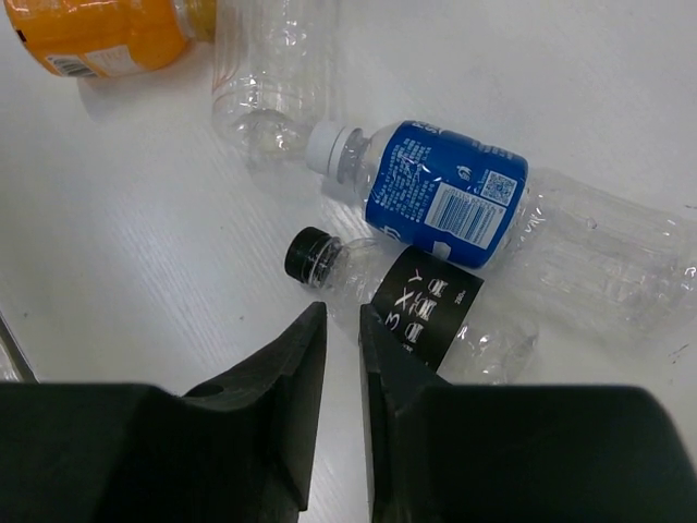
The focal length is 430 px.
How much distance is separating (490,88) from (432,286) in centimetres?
14.7

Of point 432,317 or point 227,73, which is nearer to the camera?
point 432,317

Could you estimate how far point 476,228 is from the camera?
20.5 centimetres

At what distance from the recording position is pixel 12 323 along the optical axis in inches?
11.18

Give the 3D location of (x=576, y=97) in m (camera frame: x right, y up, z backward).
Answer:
(0.136, 0.101, -0.265)

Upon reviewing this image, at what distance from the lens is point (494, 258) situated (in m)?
0.256

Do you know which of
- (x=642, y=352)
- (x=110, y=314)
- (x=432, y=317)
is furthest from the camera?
(x=110, y=314)

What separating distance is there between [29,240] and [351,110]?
0.775 ft

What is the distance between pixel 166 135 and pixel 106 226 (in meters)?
0.073

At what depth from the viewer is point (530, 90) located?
268 mm

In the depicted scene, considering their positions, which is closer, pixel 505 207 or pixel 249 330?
pixel 505 207

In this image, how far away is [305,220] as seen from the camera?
0.894ft

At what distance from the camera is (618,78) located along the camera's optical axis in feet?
0.864

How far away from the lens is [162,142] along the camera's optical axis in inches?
11.35

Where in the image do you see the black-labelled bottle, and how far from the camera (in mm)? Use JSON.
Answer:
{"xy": [425, 311], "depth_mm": 199}

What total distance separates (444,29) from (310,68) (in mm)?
91

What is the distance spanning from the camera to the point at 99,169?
0.291 m

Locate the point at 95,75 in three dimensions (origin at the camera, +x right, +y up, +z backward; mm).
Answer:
(-179, 124, -287)
